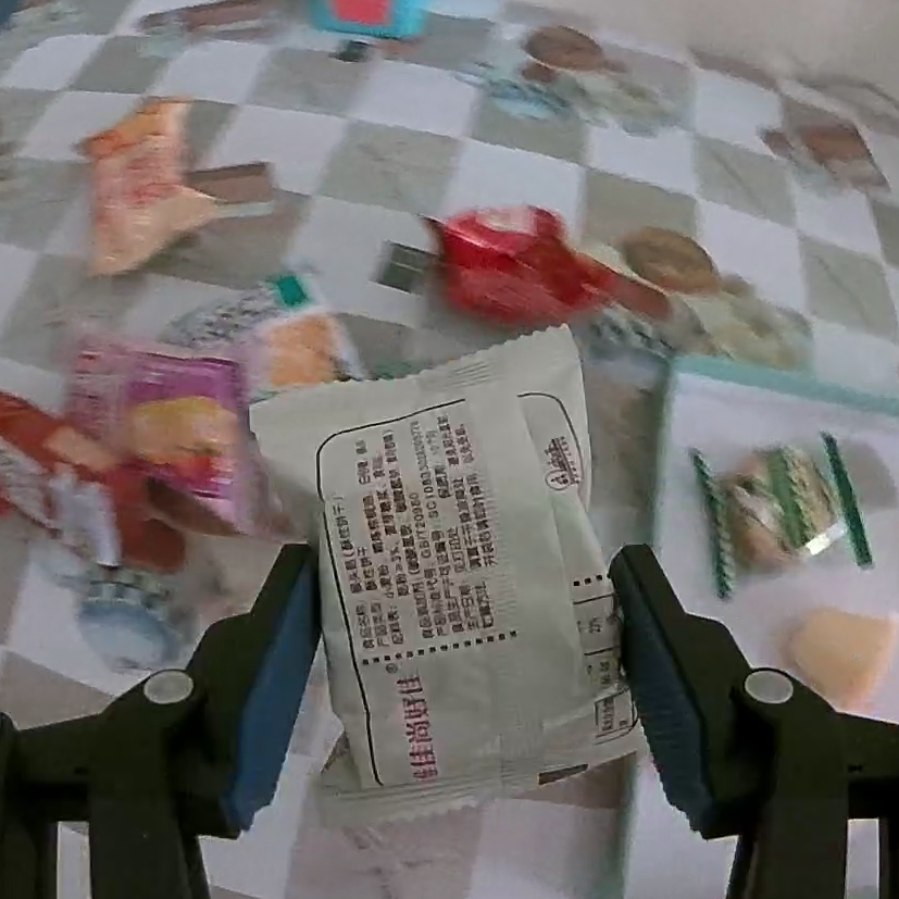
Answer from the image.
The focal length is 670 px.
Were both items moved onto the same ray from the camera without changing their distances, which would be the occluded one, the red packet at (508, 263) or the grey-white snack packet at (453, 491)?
The red packet.
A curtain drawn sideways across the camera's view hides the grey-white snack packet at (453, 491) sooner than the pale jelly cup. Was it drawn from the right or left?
Left.
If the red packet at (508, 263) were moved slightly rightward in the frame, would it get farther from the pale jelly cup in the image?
No.
